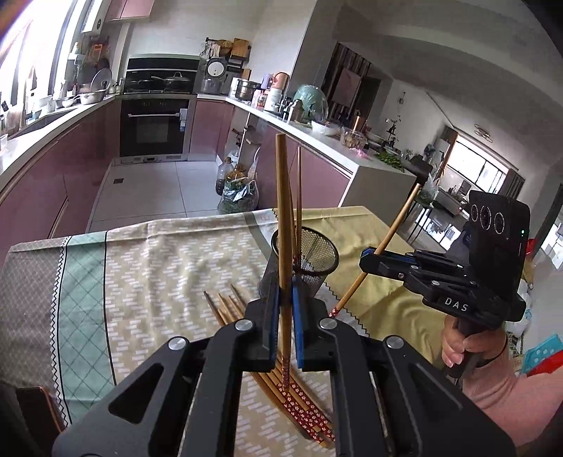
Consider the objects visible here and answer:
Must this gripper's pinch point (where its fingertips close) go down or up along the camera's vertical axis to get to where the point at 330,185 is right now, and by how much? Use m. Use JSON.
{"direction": "up", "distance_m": 0.223}

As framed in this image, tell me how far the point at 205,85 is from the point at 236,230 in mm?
2342

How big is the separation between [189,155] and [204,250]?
7.525 ft

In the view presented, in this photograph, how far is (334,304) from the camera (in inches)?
12.85

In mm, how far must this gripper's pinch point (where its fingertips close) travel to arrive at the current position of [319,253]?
183

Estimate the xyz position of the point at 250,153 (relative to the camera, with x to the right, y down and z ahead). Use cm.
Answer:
(-28.8, -63.9, 177.8)

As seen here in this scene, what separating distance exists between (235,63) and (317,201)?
241.7cm

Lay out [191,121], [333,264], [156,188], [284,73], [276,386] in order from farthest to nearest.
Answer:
[191,121]
[156,188]
[284,73]
[333,264]
[276,386]

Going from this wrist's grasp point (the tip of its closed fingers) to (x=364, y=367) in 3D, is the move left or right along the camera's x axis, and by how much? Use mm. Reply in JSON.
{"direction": "right", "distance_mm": 26}

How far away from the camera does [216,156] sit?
94.54 inches

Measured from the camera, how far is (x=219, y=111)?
81.72 inches

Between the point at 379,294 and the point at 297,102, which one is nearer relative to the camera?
the point at 379,294

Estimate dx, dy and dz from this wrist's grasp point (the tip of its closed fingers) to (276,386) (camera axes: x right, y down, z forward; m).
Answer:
(-0.009, 0.147, 0.067)

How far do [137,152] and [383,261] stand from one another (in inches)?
99.63

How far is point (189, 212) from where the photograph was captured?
5.157 ft

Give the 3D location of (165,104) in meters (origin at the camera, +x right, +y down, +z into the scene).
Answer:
(-1.213, -1.260, 1.717)

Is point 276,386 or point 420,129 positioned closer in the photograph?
point 276,386

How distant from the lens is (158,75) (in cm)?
168.3

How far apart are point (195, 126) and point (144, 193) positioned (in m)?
0.97

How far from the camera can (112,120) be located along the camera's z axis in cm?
145.3

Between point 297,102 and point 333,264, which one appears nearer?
point 333,264

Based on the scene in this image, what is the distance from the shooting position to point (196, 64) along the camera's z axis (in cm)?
187.6

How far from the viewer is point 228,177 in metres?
1.68

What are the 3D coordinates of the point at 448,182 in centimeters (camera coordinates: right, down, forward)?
(493.8, -134.8, 505.8)

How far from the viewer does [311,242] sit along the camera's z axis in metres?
0.31

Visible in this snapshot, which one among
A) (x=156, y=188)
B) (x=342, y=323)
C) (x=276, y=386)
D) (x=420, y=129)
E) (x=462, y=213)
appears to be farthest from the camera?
(x=420, y=129)

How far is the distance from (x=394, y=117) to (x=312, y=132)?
171.20 inches
